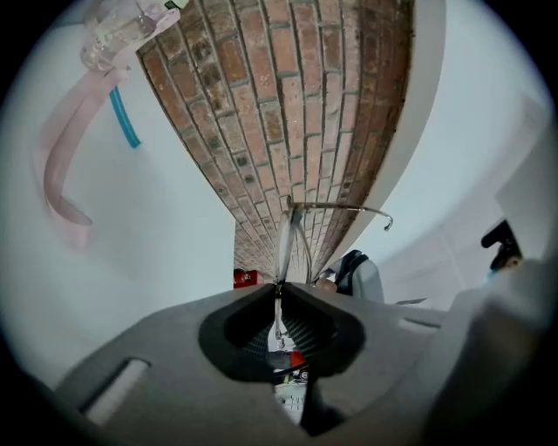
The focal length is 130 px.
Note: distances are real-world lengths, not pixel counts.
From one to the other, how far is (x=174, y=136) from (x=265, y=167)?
299 mm

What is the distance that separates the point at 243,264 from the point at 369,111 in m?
1.38

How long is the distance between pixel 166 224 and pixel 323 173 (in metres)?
0.54

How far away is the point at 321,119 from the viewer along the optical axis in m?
0.33

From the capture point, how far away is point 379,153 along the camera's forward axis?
0.44m

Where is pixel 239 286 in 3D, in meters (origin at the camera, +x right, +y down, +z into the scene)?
(-0.424, 0.680, 1.250)

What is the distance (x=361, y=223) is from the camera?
2.427 ft

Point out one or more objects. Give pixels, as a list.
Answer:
- blue pen [125, 118]
- glasses [289, 234]

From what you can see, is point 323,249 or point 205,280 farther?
point 323,249

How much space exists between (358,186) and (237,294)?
709 mm

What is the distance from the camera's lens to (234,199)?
53.8 cm

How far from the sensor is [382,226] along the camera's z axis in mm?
651

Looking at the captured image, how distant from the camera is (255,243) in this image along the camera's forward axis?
2.987 ft

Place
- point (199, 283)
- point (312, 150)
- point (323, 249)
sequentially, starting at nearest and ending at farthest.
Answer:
point (199, 283), point (312, 150), point (323, 249)

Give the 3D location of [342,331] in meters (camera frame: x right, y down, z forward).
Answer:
(0.028, 0.051, 0.046)

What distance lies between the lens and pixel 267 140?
360 mm

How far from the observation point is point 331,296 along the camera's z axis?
0.08 meters

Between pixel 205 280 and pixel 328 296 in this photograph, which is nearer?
pixel 328 296
